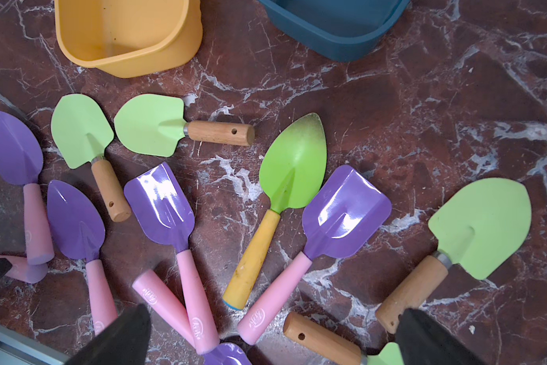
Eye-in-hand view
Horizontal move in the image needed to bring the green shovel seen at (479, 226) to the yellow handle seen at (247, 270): left.
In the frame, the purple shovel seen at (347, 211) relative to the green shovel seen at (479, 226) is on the left.
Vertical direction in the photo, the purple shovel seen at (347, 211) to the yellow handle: down.
